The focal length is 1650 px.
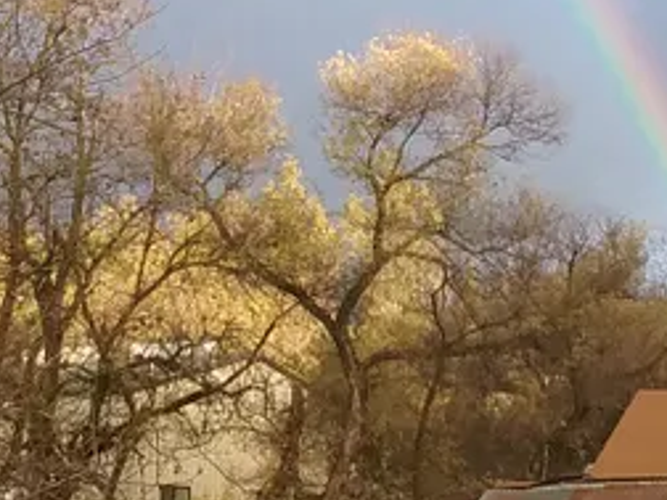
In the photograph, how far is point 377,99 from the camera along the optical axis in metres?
39.2

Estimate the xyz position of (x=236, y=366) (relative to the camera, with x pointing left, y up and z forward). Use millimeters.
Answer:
(1982, -2376, 33924)

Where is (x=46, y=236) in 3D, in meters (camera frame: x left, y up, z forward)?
(4.74, 0.22, 27.14)

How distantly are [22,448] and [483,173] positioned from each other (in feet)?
105

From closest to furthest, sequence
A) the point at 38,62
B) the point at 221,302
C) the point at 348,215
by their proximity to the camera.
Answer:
the point at 38,62 → the point at 221,302 → the point at 348,215

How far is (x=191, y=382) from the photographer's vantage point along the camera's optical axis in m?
33.4

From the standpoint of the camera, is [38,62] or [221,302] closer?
[38,62]

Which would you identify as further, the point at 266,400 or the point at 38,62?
the point at 266,400

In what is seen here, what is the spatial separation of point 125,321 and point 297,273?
670cm

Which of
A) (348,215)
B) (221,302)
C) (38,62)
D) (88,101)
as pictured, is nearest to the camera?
(38,62)

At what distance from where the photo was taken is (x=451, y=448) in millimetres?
44325

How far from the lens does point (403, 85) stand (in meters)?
38.9

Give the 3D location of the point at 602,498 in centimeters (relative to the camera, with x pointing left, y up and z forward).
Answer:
(-508, -469, 3170)

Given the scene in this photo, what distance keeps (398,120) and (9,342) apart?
24539 mm

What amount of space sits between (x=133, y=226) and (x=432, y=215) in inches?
369

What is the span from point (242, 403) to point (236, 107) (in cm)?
633

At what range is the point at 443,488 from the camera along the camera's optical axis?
43696 millimetres

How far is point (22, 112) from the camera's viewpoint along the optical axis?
29.5ft

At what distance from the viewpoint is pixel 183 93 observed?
34792 millimetres

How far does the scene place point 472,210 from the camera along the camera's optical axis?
40.9 m

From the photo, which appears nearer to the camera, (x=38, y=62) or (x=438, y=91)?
(x=38, y=62)

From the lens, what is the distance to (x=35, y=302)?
86.3 ft

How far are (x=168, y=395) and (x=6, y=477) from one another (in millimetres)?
25866
